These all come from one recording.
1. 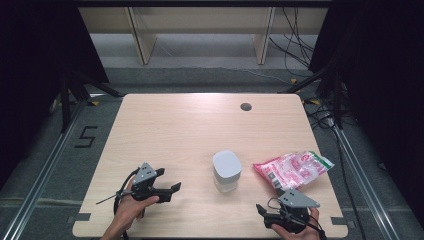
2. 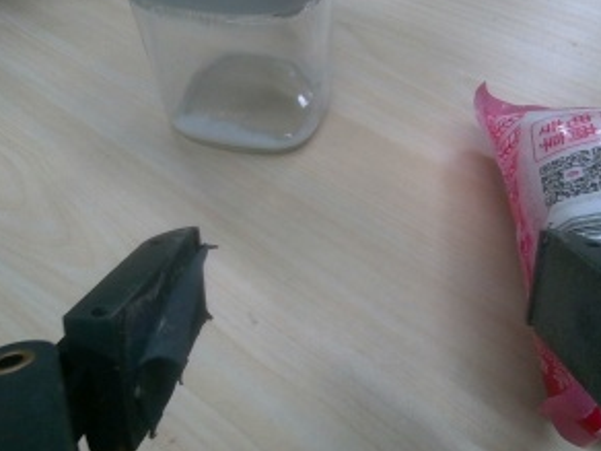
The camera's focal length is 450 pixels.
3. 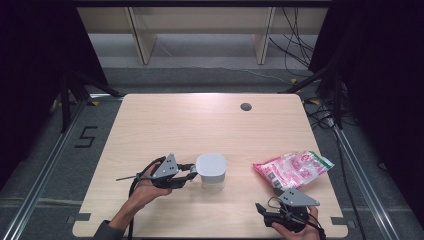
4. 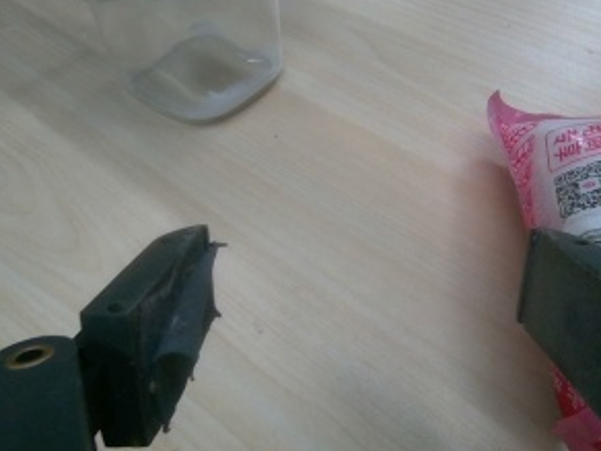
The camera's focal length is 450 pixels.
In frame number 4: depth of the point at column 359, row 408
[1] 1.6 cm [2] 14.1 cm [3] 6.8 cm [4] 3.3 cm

2

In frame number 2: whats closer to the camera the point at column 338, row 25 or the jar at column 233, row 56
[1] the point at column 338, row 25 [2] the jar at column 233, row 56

2

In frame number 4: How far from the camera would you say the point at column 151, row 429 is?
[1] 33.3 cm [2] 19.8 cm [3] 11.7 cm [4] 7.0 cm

4

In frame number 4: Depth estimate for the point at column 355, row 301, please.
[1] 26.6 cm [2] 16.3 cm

2

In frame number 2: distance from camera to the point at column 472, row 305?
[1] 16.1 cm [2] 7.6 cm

1

